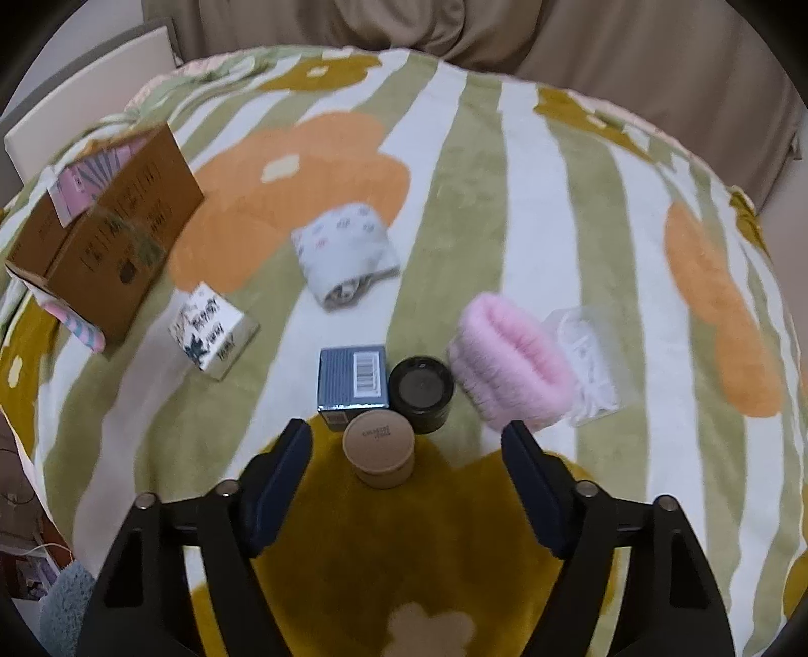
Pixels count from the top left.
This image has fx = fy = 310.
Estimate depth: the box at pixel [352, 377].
roughly 156 mm
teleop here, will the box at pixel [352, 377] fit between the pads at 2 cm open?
no
